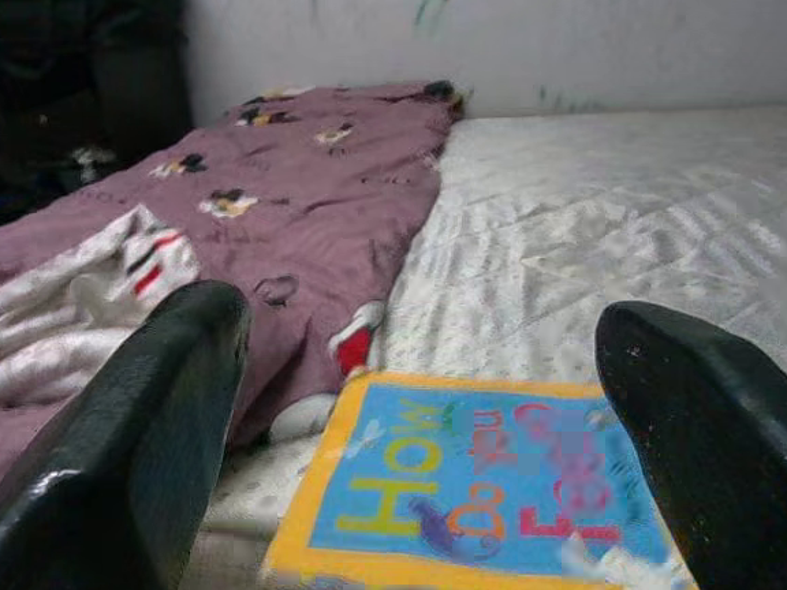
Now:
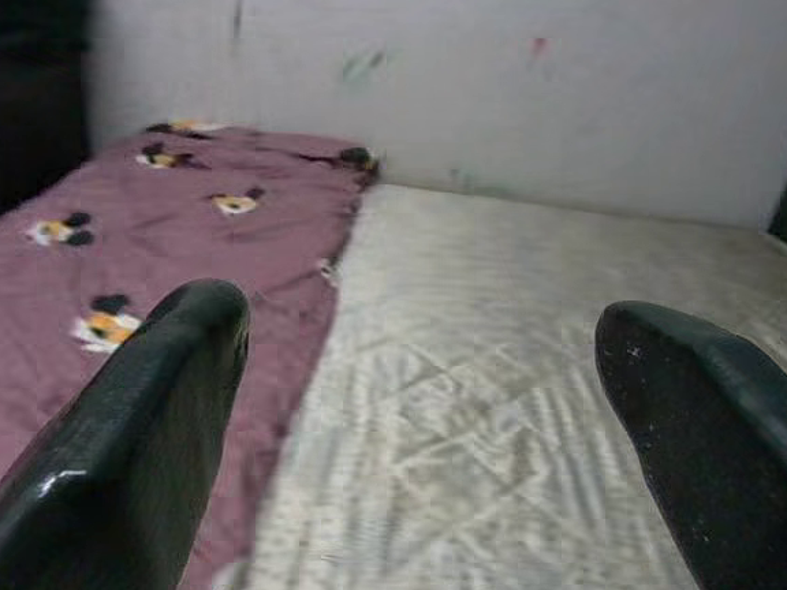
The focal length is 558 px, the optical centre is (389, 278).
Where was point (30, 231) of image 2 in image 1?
[153, 170]
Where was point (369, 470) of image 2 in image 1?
[499, 264]
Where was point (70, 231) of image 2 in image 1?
[186, 166]
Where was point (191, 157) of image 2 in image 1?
[285, 114]
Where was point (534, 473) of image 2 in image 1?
[683, 253]
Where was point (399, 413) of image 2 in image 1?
[521, 232]
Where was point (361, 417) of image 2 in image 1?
[482, 237]
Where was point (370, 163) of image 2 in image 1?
[455, 97]
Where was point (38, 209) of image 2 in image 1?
[158, 158]
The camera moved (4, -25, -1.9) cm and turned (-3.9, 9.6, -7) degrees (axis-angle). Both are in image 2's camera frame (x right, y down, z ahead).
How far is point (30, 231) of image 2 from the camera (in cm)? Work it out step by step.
Match in image 1: (153, 170)
Lens distortion: small
With the camera's turn undone = (153, 170) rotated by (3.9, -9.6, 7) degrees = (47, 81)
Shift in y = 81 - 231 = -150 px
Pixels from centre = 81 - 278 = -197 px
Depth = (focal length * move down - pixels from centre * move ahead) / shift = (558 * (-25) - (-197) * (-1.9)) / (-150) = (-13950 - 374.3) / (-150) = -14324.3 / (-150) = 95.5 cm
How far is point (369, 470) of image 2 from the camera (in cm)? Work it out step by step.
Match in image 1: (499, 264)
Lens distortion: small
With the camera's turn undone = (499, 264) rotated by (3.9, -9.6, 7) degrees = (408, 234)
Shift in y = 234 - 470 = -236 px
Pixels from centre = 234 - 278 = -44 px
Depth = (focal length * move down - pixels from centre * move ahead) / shift = (558 * (-25) - (-44) * (-1.9)) / (-236) = (-13950 - 83.6) / (-236) = -14033.6 / (-236) = 59.5 cm
